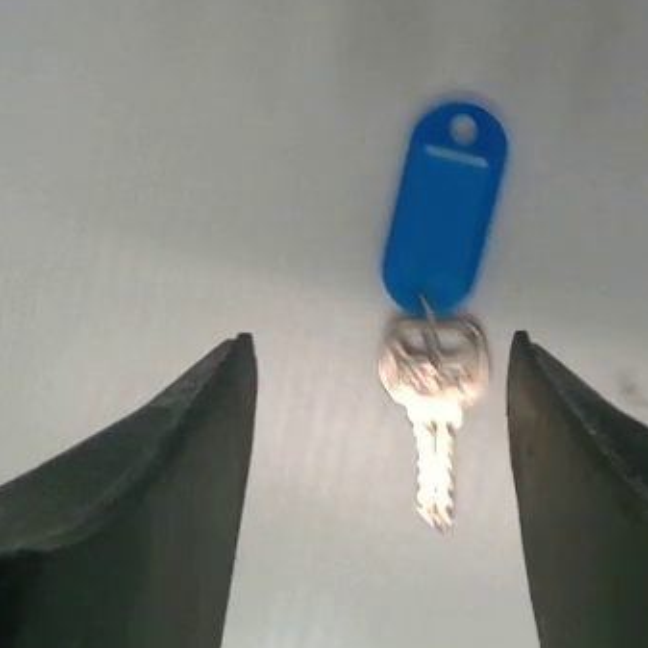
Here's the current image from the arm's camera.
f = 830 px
how wide would u say the blue key is
In millimetres, please.
22 mm.
How much does the blue key measure along its longest side? In millimetres, please.
49 mm.
